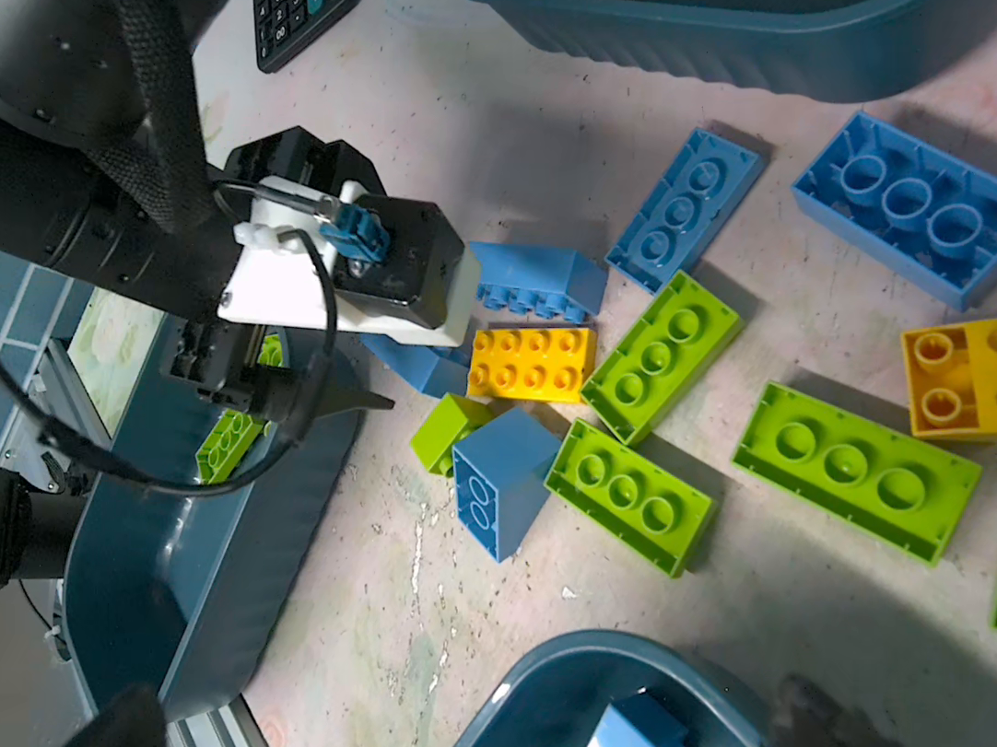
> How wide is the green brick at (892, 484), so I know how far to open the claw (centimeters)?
3.1 cm
